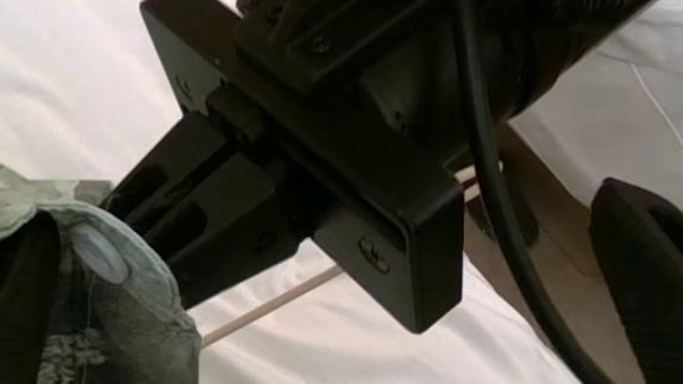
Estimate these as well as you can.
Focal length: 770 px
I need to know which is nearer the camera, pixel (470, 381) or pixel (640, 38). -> Pixel (470, 381).
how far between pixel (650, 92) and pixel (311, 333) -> Approx. 68.6 centimetres.
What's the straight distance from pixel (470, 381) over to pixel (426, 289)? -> Approx. 33.2 centimetres.
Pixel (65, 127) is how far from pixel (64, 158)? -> Approx. 2.3 centimetres.
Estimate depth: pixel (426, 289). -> Approx. 18.6 centimetres.
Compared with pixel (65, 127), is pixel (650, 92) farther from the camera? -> Yes.
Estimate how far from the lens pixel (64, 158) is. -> Approx. 46.5 centimetres.
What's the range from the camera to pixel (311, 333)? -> Approx. 47.4 centimetres.
